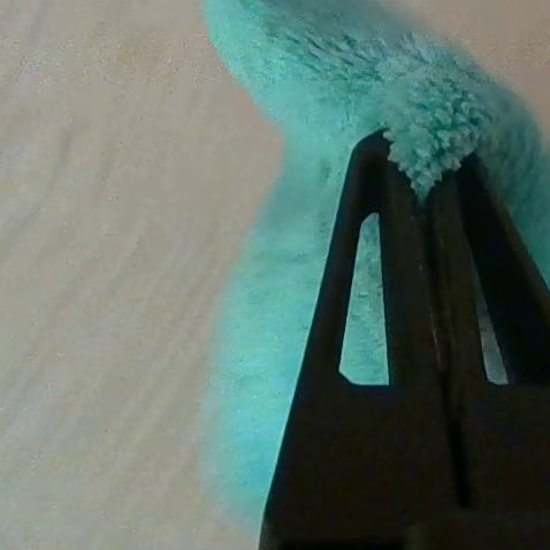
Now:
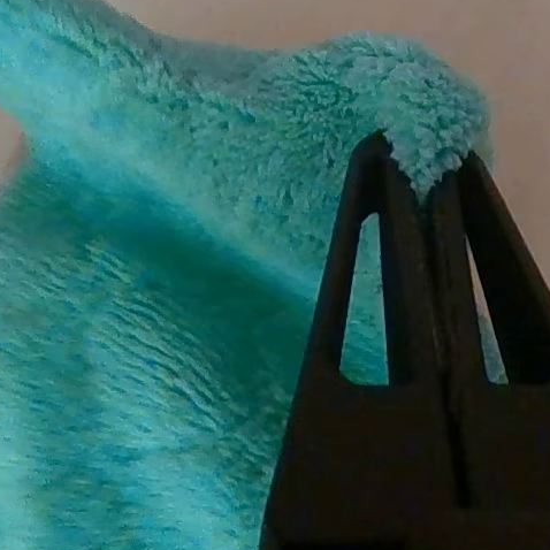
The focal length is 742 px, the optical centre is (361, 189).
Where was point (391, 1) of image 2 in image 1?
out of view
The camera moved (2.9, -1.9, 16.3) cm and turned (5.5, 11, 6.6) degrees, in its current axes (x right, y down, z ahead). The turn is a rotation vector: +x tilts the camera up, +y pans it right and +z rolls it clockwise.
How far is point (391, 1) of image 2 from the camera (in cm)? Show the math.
Same point in image 1: out of view, so can't triangulate
Depth by eye ≈ 25.5 cm
